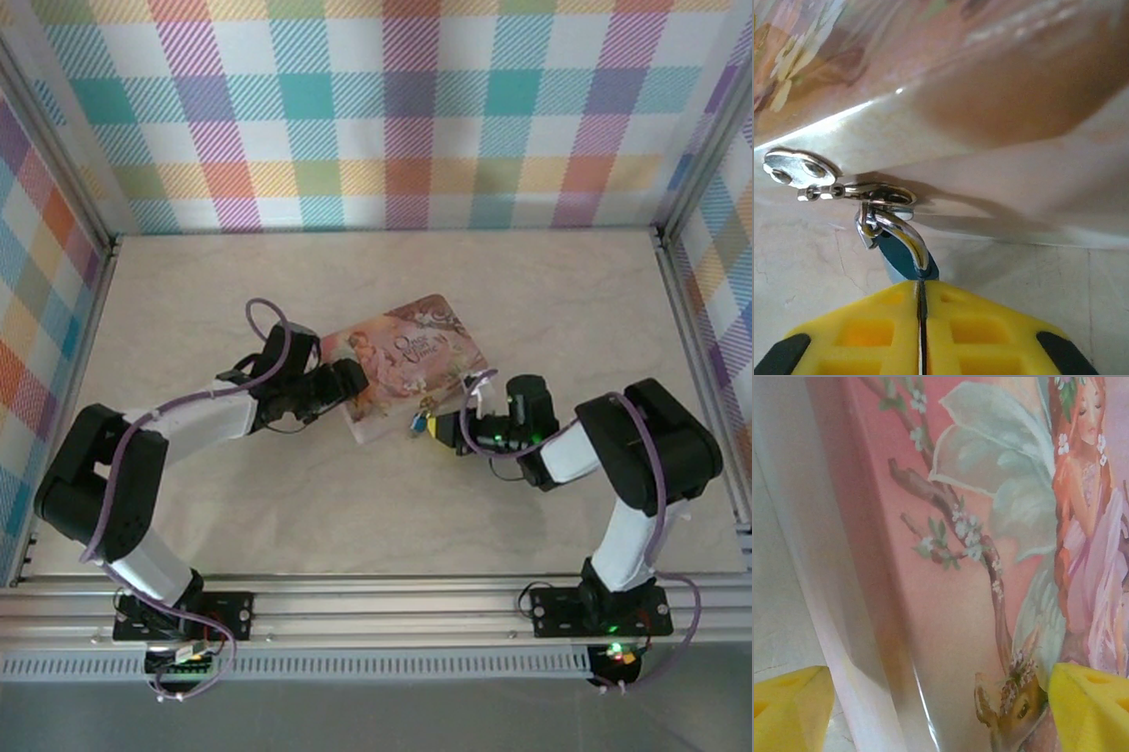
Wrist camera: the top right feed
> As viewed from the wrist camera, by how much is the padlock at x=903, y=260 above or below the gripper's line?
Shift 0.2 in up to line up.
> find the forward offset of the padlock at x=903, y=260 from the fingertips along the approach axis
Approx. 0.3 in.
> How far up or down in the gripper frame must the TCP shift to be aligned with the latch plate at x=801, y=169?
Shift 1.7 in up to line up.
